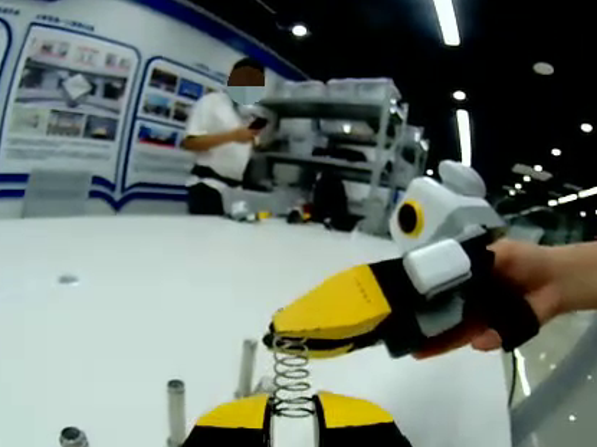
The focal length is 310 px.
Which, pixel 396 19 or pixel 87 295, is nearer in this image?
pixel 87 295

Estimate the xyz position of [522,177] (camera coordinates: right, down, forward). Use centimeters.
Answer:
(440.4, -101.3, 477.2)

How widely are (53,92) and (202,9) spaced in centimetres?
149.7

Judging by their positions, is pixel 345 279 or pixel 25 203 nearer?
pixel 345 279

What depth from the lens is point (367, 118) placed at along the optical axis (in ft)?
9.088

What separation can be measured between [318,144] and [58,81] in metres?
2.239

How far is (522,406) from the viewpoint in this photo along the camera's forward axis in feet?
0.751

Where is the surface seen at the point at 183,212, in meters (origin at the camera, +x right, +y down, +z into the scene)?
(-1.040, -0.117, 2.631)

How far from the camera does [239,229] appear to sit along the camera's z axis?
1.163 metres

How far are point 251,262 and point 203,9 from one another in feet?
8.621

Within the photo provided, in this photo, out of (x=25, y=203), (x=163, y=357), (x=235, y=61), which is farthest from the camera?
(x=235, y=61)

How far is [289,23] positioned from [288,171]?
169.7 centimetres

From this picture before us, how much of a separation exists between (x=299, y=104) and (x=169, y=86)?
122.2 centimetres

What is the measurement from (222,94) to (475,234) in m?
1.734

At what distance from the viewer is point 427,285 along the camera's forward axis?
0.127 m

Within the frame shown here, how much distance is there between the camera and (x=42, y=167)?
4.801ft

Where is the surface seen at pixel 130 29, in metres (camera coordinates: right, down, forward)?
(-1.232, -1.511, 1.703)

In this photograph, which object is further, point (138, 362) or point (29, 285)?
point (29, 285)

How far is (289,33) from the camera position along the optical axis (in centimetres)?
316.8

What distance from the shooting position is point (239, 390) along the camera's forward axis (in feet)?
0.759

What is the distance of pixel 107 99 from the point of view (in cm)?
175.4

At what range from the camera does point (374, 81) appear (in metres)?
2.395

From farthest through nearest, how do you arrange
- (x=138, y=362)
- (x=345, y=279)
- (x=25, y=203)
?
(x=25, y=203)
(x=138, y=362)
(x=345, y=279)
